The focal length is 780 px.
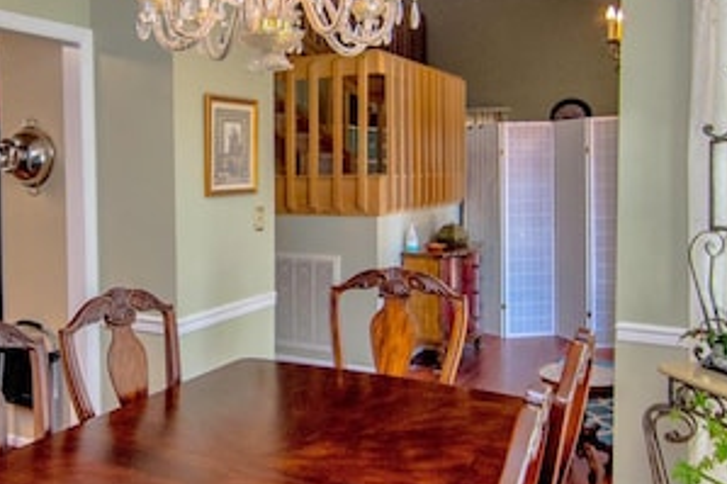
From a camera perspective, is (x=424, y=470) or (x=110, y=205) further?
(x=110, y=205)

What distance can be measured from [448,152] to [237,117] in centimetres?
333

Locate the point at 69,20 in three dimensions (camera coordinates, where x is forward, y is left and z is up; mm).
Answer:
(3332, 1324, 999)

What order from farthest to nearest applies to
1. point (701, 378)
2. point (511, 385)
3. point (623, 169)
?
point (511, 385) → point (623, 169) → point (701, 378)

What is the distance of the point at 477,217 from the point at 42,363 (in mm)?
5686

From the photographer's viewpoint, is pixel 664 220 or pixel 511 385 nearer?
pixel 664 220

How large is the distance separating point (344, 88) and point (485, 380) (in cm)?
221

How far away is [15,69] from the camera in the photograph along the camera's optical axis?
379 centimetres

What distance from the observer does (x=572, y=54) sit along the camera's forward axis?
815 centimetres

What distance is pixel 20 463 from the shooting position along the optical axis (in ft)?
5.48

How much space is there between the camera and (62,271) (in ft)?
12.3

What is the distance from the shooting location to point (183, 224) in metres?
3.45

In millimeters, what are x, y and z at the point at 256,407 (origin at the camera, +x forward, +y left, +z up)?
(2171, 303, -456)

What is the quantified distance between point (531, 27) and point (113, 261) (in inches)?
236

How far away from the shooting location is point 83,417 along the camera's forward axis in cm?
208

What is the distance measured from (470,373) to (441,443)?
3.91 meters

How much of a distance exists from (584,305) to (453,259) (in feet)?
4.76

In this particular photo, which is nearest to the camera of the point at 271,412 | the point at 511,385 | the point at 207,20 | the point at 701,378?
the point at 207,20

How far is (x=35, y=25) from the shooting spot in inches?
124

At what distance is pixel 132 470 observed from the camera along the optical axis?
1.67 m

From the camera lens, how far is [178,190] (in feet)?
11.2

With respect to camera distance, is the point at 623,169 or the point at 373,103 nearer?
the point at 623,169

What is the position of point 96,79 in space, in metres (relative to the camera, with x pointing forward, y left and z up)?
(3.46, 1.24, 0.76)
